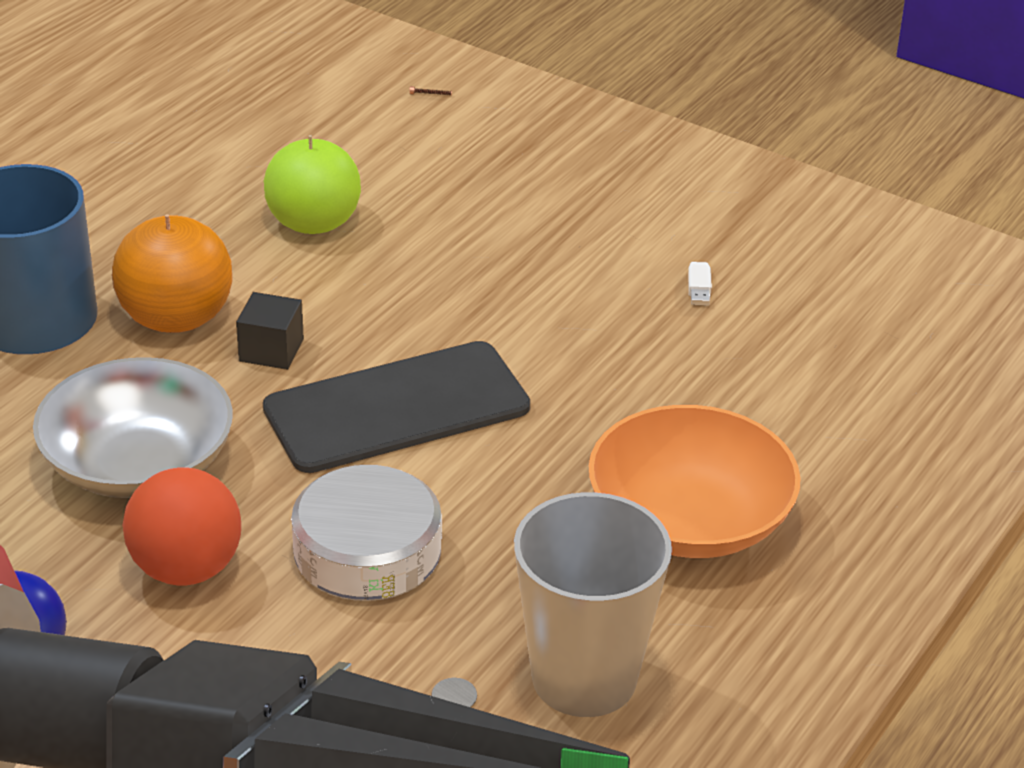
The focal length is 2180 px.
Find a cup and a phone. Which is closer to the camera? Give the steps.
Cup: at (582, 630), depth ≈ 111.4 cm
Phone: at (394, 406), depth ≈ 135.4 cm
Compare the depths: 111.4 < 135.4
Answer: cup
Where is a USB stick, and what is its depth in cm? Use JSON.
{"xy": [699, 283], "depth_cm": 146.0}
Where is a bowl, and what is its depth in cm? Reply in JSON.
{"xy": [699, 475], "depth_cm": 131.6}
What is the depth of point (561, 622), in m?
1.114
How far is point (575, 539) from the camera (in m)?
1.170
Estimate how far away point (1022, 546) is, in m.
2.403
